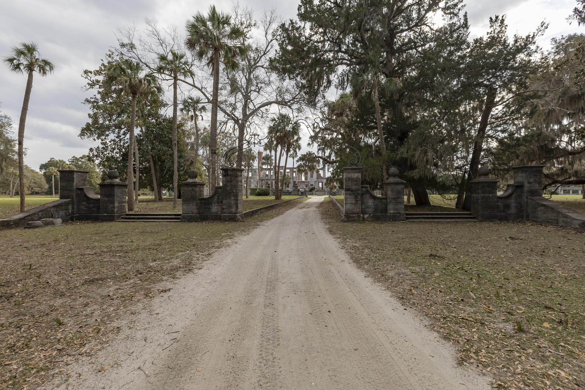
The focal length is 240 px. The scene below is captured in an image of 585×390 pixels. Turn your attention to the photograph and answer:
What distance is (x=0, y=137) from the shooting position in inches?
848

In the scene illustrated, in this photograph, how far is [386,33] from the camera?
13.9 meters

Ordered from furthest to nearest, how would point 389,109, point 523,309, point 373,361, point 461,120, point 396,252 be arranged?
point 389,109, point 461,120, point 396,252, point 523,309, point 373,361

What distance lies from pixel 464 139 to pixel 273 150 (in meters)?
23.8

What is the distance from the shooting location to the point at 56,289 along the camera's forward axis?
3.89m

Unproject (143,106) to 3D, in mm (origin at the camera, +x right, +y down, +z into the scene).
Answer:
(-13013, -7750, 21094)

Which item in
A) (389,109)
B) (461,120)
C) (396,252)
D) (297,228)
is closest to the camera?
(396,252)

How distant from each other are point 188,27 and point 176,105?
5344 millimetres

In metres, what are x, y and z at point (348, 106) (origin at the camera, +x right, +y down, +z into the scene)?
(4.67, -7.47, 20.27)

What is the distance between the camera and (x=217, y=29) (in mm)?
12977

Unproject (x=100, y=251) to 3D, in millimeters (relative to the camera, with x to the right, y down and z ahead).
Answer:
(-4973, 1462, 6230)

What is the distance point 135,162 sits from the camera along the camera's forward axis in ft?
74.6

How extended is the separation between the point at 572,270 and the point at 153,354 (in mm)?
7000

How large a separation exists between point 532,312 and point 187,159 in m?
27.3

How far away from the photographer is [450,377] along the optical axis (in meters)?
2.00

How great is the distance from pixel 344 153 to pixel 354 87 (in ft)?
12.9

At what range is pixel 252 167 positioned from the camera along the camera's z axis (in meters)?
44.6

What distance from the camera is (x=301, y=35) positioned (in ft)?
47.1

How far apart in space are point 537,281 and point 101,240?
1062 cm

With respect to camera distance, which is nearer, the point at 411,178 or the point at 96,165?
the point at 411,178

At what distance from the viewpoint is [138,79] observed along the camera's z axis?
583 inches

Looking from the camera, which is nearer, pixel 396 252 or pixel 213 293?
pixel 213 293

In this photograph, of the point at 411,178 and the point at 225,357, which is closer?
the point at 225,357
